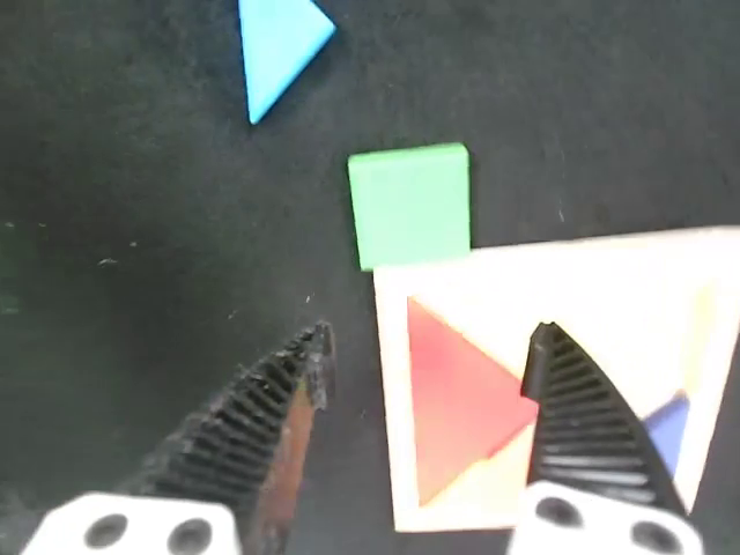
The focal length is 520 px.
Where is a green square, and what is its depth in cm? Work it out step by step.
Position in the image: (409, 205)
Endpoints: (352, 213), (469, 199)
Size in the image = √((469 - 352)² + (213 - 199)²) = 118 px
True size ≈ 3.8 cm
Depth = focal length × true size / size in the image = 520 × 3.8 / 118 = 16.7 cm
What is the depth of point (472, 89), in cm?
16.6
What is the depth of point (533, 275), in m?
0.191
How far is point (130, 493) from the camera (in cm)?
7.9
